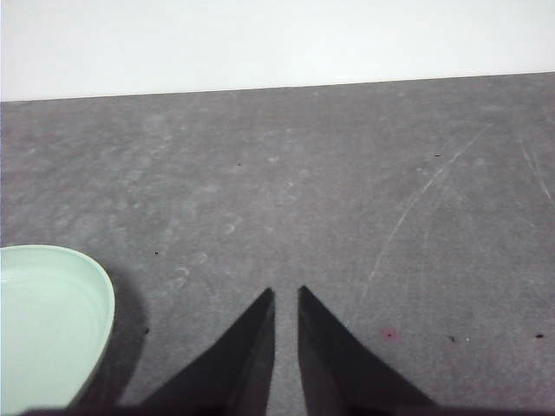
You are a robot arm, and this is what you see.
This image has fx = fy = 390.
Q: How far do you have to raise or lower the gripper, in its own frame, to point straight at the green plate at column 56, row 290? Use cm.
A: down 9.1
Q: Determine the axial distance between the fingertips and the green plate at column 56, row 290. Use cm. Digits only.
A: 14.4
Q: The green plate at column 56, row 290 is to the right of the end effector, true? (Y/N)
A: N.
